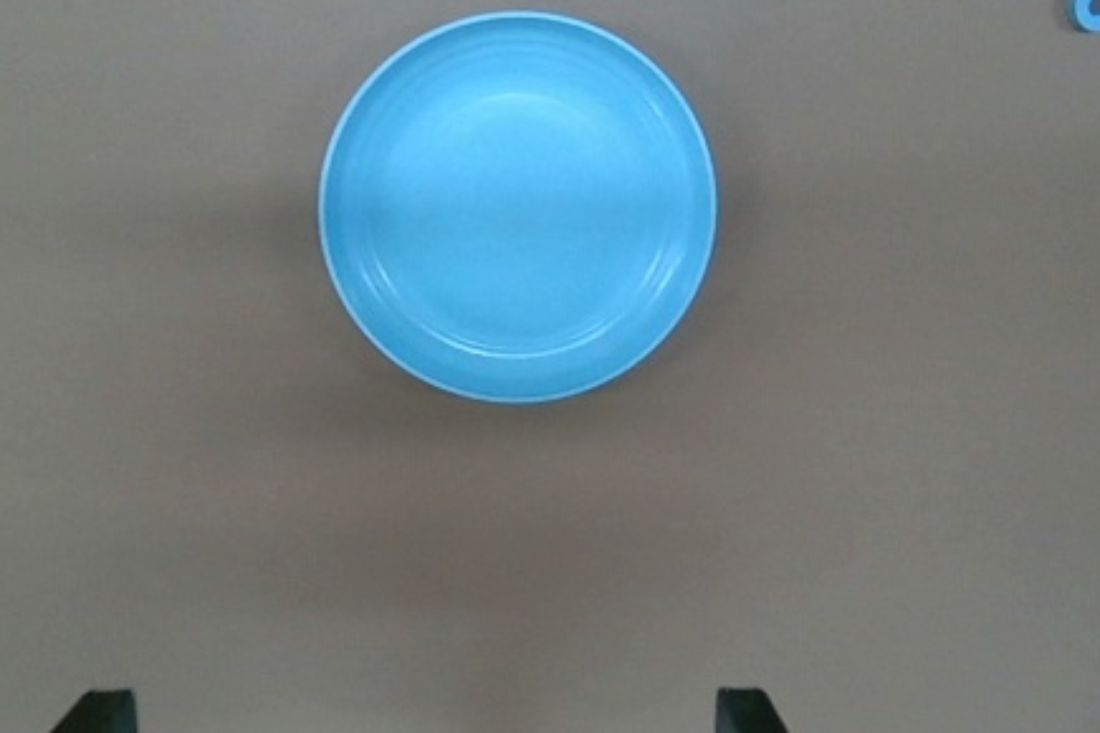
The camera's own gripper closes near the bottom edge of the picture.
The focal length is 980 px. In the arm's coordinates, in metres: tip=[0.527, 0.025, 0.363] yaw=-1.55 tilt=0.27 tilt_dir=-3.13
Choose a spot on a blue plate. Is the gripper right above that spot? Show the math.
Blue plate: at (514, 205)
Where the gripper would land: (469, 210)
Error right in the image ~ 0.023 m
Error up in the image ~ 0.002 m
Image right, in the arm's axes = (cos(yaw), sin(yaw)) = (cos(-1.55), sin(-1.55)) = (0.021, -1.000)
Image up, in the arm's axes = (-sin(yaw), cos(yaw)) = (1.000, 0.021)
Move = error right * image right + error up * image up = 0.023 * (0.021, -1.000) + 0.002 * (1.000, 0.021) = (0.002, -0.023) m
Goal = tip + move = (0.527, 0.025) + (0.002, -0.023) = (0.529, 0.002) m
Distance to move = sqrt(0.002**2 + (-0.023)**2) = 0.023 m
Lined up (within 0.02 m)? 0.023 >= 0.02, so no
